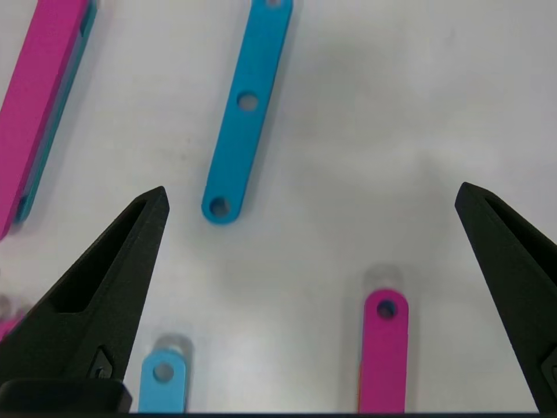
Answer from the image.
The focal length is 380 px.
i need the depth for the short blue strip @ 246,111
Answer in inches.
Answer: about 6.8 in
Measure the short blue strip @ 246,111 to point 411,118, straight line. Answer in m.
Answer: about 0.078 m
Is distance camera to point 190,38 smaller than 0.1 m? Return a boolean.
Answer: false
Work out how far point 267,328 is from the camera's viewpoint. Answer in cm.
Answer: about 17.7 cm
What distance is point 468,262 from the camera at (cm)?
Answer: about 17.7 cm
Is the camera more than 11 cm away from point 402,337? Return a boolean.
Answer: true
